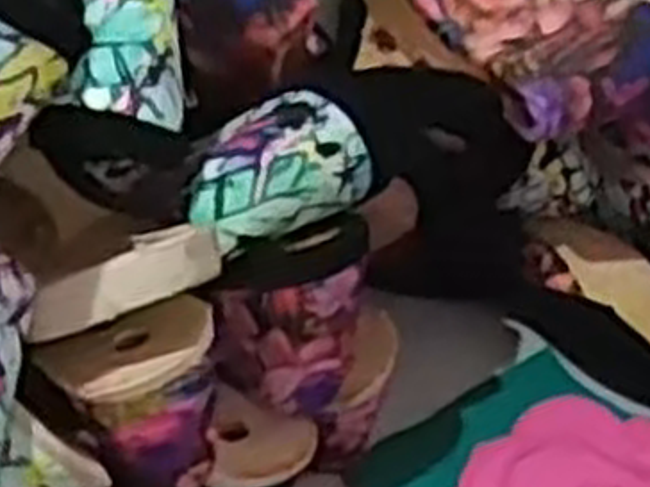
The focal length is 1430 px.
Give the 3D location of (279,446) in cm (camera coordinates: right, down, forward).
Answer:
(-2.0, 9.1, 64.6)

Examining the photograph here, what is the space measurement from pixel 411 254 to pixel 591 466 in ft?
0.628

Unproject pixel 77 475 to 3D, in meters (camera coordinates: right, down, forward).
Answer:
(-0.091, 0.086, 0.545)

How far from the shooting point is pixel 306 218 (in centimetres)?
61.6

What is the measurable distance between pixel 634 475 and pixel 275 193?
0.255m

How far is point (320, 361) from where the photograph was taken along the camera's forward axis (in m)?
0.637

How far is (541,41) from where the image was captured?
0.703 meters

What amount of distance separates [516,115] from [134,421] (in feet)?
0.843

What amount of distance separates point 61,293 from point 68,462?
0.205 ft

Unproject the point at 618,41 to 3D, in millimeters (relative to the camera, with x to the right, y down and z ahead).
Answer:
(144, -100, 691)

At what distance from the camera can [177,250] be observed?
1.736 feet

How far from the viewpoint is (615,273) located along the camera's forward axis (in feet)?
2.600

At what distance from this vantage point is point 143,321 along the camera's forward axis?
1.901 ft

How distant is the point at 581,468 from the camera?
72.3 centimetres

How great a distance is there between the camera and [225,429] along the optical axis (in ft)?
2.157

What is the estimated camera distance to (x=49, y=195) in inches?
25.06
